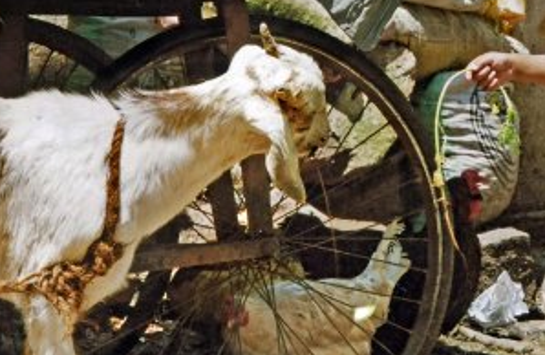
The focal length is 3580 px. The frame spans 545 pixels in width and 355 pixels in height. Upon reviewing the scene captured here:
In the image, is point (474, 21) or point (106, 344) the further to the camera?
point (474, 21)

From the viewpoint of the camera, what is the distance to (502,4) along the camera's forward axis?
612 inches

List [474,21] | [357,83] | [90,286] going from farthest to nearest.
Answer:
[474,21] → [357,83] → [90,286]

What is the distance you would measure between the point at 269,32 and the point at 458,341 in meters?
4.85

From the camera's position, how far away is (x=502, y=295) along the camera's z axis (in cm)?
1621

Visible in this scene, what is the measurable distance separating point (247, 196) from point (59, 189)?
5.68ft

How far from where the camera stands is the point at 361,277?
42.5 ft

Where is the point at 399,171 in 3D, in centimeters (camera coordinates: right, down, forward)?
(45, -2, 1277)

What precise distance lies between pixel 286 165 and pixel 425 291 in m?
2.12

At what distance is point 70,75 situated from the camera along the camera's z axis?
44.4 feet

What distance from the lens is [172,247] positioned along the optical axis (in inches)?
441

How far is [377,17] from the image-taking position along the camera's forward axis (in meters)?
11.1

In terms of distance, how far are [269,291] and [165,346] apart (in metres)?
0.49

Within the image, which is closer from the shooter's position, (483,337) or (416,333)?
(416,333)

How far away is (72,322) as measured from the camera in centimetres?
982

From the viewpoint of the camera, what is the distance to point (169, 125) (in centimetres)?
1011

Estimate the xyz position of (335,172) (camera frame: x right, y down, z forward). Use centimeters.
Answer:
(24, -2, 1355)

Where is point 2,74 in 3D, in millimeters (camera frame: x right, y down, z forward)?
(-882, -338, 11736)

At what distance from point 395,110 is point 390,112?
0.02 metres

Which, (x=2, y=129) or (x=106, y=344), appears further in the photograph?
(x=106, y=344)

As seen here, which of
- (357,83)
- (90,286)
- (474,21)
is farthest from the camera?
(474,21)

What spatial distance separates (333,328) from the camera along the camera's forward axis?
1265 centimetres

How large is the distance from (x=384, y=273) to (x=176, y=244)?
1818 mm
